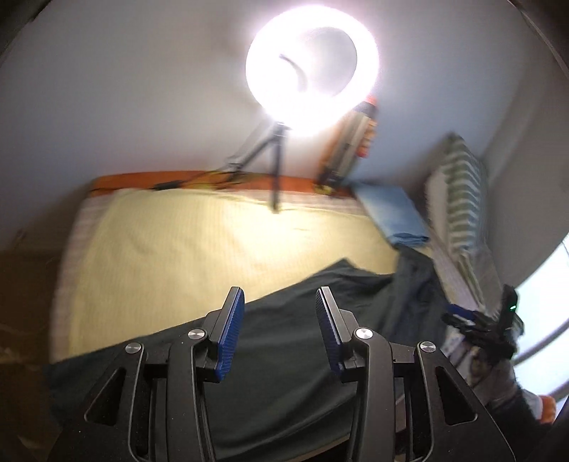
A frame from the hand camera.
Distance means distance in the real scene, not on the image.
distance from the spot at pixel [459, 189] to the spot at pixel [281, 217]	760 millimeters
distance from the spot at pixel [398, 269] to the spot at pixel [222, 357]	489 millimeters
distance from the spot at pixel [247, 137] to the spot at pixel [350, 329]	497 millimeters
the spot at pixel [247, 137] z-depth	483 millimeters
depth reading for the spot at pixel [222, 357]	69 millimeters
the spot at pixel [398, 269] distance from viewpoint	460 millimeters
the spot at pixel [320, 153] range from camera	603 millimeters
